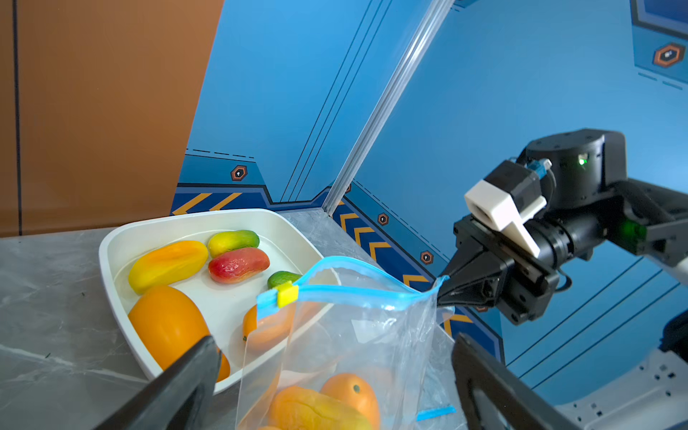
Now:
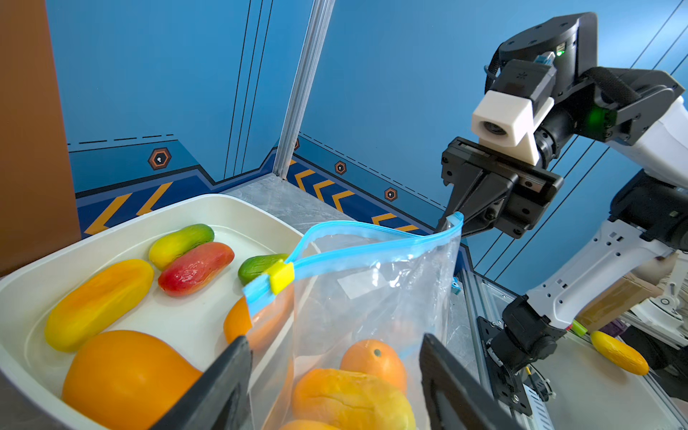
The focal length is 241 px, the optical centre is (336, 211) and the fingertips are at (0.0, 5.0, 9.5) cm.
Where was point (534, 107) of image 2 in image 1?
[517, 202]
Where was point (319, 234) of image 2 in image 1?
[327, 265]
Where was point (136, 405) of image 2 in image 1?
[168, 349]
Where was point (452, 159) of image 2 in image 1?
[461, 231]
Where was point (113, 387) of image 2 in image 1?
[157, 327]
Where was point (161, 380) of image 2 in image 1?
[188, 339]
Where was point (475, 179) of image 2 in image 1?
[474, 253]
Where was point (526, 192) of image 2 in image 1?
[523, 280]
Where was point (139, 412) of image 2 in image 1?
[168, 355]
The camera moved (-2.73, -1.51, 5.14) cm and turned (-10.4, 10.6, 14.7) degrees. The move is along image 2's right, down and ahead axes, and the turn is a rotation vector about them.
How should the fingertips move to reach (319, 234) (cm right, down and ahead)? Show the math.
Same point in image 1: (327, 265)
Lens distortion: small
Corrected for the turn = (327, 265) rotated by (10.4, -10.6, -14.7) degrees = (291, 228)
Shift in x = 291 - 319 = -28 px
Pixels from centre = 291 - 336 = -45 px
Depth = (focal length * move right - pixels from centre * move ahead) / shift = (241 * (-2.73) - (-45) * 5.14) / (-28) = (-657.93 - (-231.3)) / (-28) = -426.63 / (-28) = 15.2 cm
Right of the camera = (x - centre x) * depth / focal length = (319 - 336) * 15.2 / 241 = -1.1 cm
Down from the camera = (y - centre y) * depth / focal length = (234 - 211) * 15.2 / 241 = 1.5 cm
Offset = (right, down, depth) - fingertips = (-1.1, 1.5, 15.2) - (0.0, 5.0, 9.5) = (-1.1, -3.5, 5.7) cm
Between the fingers? no
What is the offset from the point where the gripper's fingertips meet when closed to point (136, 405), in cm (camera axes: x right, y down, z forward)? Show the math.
Same point in image 1: (168, 349)
Lens distortion: small
Corrected for the turn = (168, 349) rotated by (10.4, -10.6, -14.7) degrees = (154, 354)
Shift in y = 354 - 405 = -51 px
Pixels from centre = 354 - 211 = 143 px
Depth = (focal length * move down - pixels from centre * move ahead) / shift = (241 * (-1.51) - 143 * 5.14) / (-51) = (-363.91 - 735.02) / (-51) = -1098.93 / (-51) = 21.5 cm
Right of the camera: about -17.9 cm
Down from the camera: about 16.3 cm
Offset = (right, down, depth) - fingertips = (-17.9, 16.3, 21.5) - (0.0, 5.0, 9.5) = (-17.9, 11.3, 12.0) cm
Between the fingers? no
